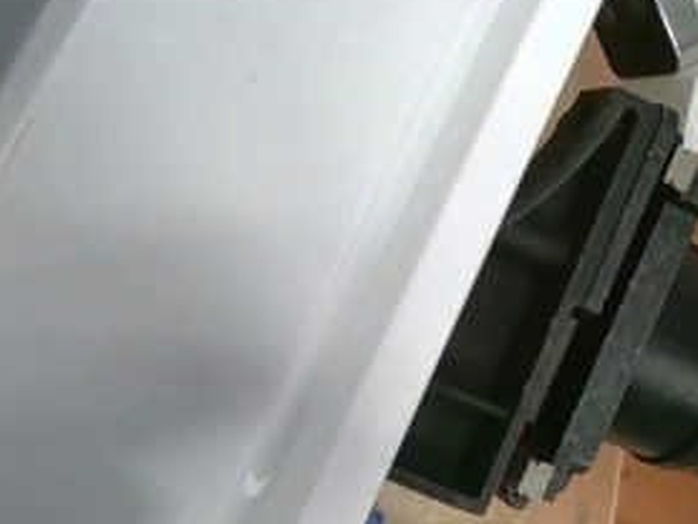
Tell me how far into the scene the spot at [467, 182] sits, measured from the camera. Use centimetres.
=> 17.6 cm
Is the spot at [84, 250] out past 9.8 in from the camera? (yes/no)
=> No
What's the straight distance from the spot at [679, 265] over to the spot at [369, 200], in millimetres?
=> 107 mm
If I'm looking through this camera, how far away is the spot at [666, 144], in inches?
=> 9.5 in
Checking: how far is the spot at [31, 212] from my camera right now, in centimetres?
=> 14.2 cm
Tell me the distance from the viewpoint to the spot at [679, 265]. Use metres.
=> 0.249 m
